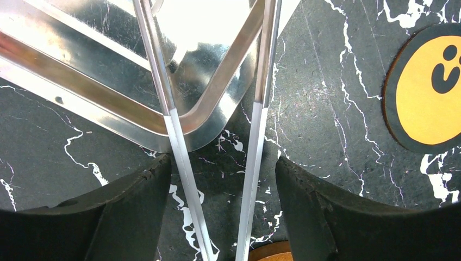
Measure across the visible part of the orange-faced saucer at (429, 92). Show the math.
Physical size: about 8.7 cm
Opposite edges: (421, 30), (421, 153)
Apparent size = 153 - 30 = 123 px
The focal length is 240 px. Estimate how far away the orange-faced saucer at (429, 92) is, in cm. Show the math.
Depth = focal length * physical size / apparent size = 240 * 8.7 / 123 = 17.0 cm
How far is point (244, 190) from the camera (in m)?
0.16
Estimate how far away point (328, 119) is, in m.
0.16
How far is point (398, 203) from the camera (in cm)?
18.6
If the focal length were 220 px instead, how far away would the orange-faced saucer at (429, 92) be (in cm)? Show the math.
Depth = focal length * physical size / apparent size = 220 * 8.7 / 123 = 15.6 cm
